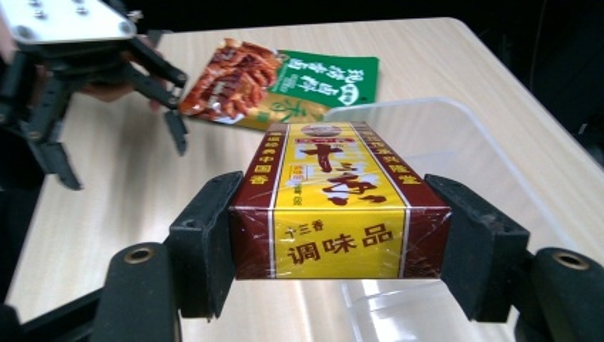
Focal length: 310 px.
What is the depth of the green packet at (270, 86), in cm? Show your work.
Physical size: about 22.7 cm
Edges: (200, 78), (374, 100)
Apparent size = sqrt((374 - 200)^2 + (100 - 78)^2) = 175 px
Depth = focal length * physical size / apparent size = 310 * 22.7 / 175 = 40.2 cm
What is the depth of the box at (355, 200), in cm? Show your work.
Physical size: about 5.5 cm
Edges: (234, 200), (440, 200)
Apparent size = 440 - 234 = 206 px
Depth = focal length * physical size / apparent size = 310 * 5.5 / 206 = 8.3 cm
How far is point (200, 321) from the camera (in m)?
0.241
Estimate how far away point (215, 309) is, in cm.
7.2
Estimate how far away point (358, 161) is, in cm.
12.2
